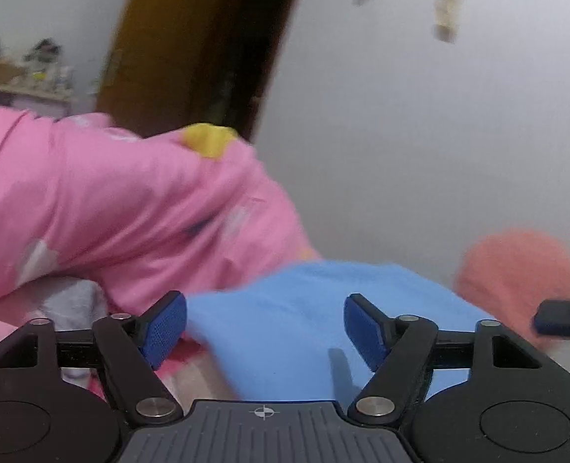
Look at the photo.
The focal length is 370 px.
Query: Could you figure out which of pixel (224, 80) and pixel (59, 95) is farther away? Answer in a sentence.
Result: Of pixel (224, 80) and pixel (59, 95), the camera is farther from pixel (224, 80).
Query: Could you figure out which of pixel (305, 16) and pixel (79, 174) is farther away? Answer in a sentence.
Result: Of pixel (305, 16) and pixel (79, 174), the camera is farther from pixel (305, 16).
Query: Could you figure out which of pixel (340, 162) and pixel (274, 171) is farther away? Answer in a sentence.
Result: Of pixel (340, 162) and pixel (274, 171), the camera is farther from pixel (274, 171).
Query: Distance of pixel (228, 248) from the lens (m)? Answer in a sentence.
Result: The distance between the lens and pixel (228, 248) is 0.50 m.
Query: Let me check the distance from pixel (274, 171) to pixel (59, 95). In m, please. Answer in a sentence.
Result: Measured point to point, pixel (274, 171) and pixel (59, 95) are 1.23 m apart.
